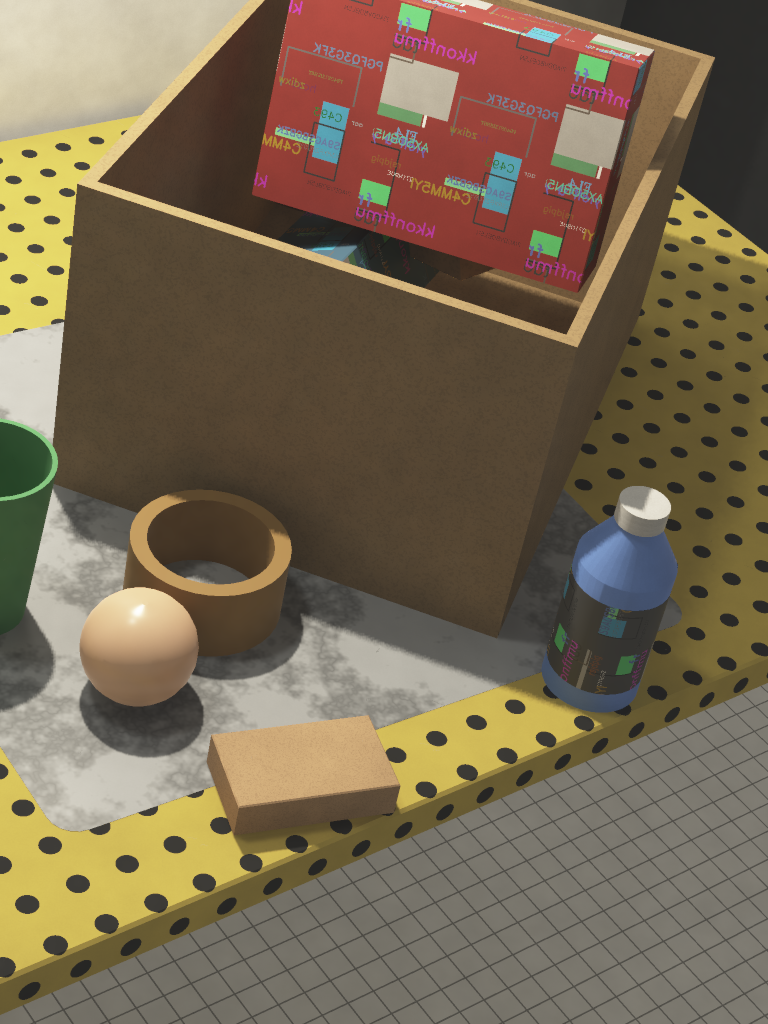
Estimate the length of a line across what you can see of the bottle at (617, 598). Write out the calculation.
True span ≈ 5.9 cm
Edge pixels: (566, 582), (663, 614)
Span in the image = √((663 − 566)² + (614 − 582)²) = 102 px
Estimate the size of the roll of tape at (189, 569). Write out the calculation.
True span ≈ 9.4 cm
Edge pixels: (127, 558), (284, 587)
Span in the image = √((284 − 127)² + (587 − 558)²) = 160 px
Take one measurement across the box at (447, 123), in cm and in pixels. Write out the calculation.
True span ≈ 22.9 cm
Edge pixels: (276, 75), (621, 172)
Span in the image = √((621 − 276)² + (172 − 75)²) = 358 px
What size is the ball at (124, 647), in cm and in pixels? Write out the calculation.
True span ≈ 6.6 cm
Edge pixels: (79, 647), (198, 647)
Span in the image = 198 − 79 = 119 px
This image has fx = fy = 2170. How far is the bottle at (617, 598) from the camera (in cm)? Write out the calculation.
Depth = focal length × true span / span in the image = 2170 × 5.9 / 102 = 125.5 cm
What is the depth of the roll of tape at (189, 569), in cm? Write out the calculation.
Depth = focal length × true span / span in the image = 2170 × 9.4 / 160 = 127.5 cm
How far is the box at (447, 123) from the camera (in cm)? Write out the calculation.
Depth = focal length × true span / span in the image = 2170 × 22.9 / 358 = 138.8 cm
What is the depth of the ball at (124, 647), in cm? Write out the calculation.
Depth = focal length × true span / span in the image = 2170 × 6.6 / 119 = 120.4 cm
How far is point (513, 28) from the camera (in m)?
1.349
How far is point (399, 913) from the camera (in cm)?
224.8
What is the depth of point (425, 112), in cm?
137.2
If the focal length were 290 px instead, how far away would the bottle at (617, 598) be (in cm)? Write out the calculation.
Depth = focal length × true span / span in the image = 290 × 5.9 / 102 = 16.8 cm
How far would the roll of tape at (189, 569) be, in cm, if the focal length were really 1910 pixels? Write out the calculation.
Depth = focal length × true span / span in the image = 1910 × 9.4 / 160 = 112.2 cm
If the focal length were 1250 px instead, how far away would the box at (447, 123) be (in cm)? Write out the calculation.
Depth = focal length × true span / span in the image = 1250 × 22.9 / 358 = 80.0 cm
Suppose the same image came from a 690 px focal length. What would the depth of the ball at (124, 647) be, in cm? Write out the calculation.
Depth = focal length × true span / span in the image = 690 × 6.6 / 119 = 38.3 cm
